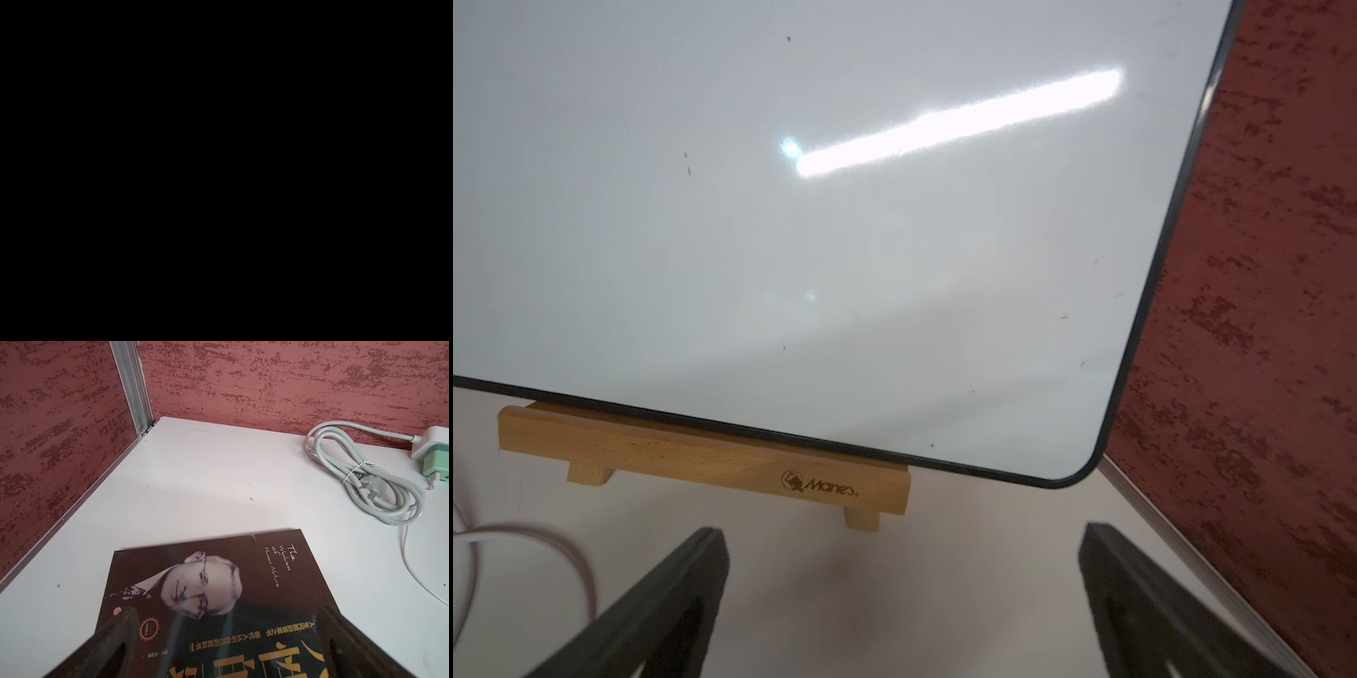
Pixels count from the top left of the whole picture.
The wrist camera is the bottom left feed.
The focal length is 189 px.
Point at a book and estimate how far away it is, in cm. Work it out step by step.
Position in the image: (221, 574)
Endpoints: (101, 603), (335, 603)
Size in pixels = 335 - 101 = 234 px
Actual size ~ 21.3 cm
Depth = focal length * actual size / size in pixels = 189 * 21.3 / 234 = 17.2 cm
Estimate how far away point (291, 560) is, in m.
0.202
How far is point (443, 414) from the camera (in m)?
0.339
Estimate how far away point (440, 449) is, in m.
0.310
